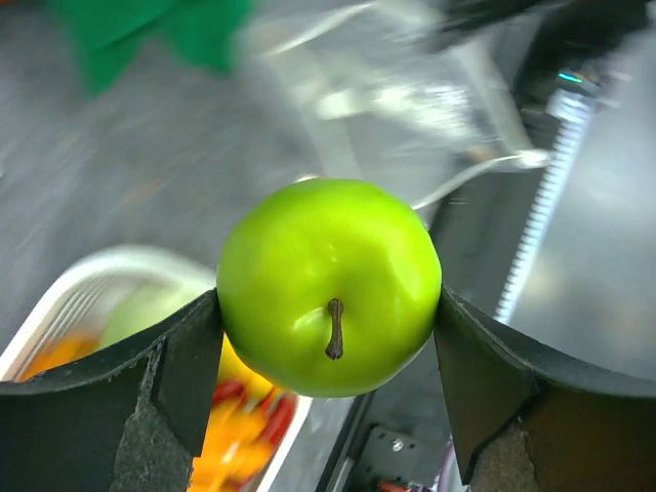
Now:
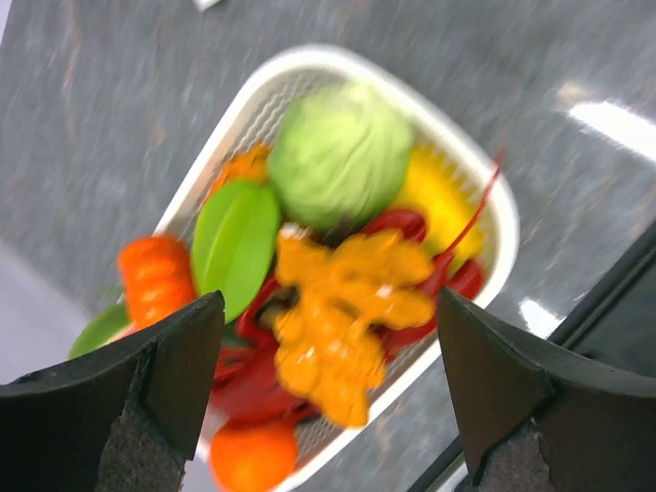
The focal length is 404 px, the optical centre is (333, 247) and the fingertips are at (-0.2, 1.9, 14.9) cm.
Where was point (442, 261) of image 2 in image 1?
[267, 406]
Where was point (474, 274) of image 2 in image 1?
[286, 410]
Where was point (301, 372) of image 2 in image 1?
out of view
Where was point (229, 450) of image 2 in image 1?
out of view
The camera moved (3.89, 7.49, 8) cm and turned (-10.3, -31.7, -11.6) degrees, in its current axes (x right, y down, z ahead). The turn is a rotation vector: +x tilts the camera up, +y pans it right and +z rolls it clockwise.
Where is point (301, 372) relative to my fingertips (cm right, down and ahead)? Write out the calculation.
Same point in image 1: out of view, so can't triangulate
Estimated depth: about 25.2 cm
Right of the camera = (x - centre x) * depth / focal length = (301 - 333) * 25.2 / 404 = -2.0 cm
Down from the camera = (y - centre y) * depth / focal length = (372 - 247) * 25.2 / 404 = 7.8 cm
Offset = (right, down, depth) - fingertips = (-2.0, 7.8, 25.2) - (-0.2, 1.9, 14.9) = (-1.8, 5.9, 10.3) cm
Between the fingers? no
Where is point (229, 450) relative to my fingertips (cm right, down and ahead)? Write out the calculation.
Same point in image 1: out of view, so can't triangulate
Estimated depth: about 32.2 cm
Right of the camera: about -8.4 cm
Down from the camera: about 16.4 cm
Offset = (right, down, depth) - fingertips = (-8.4, 16.4, 32.2) - (-0.2, 1.9, 14.9) = (-8.2, 14.5, 17.3) cm
Between the fingers? no
